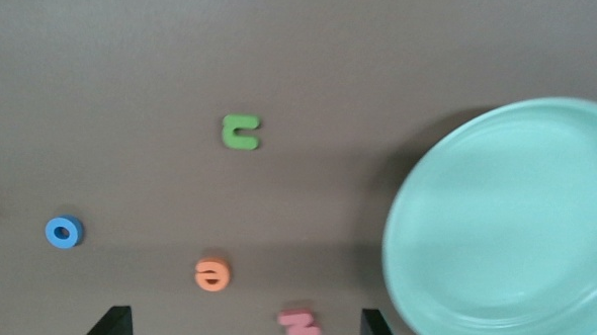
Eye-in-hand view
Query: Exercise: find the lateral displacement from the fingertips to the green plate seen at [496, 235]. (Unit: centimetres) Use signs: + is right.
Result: +17.8
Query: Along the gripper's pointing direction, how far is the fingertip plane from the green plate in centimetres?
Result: 12.8
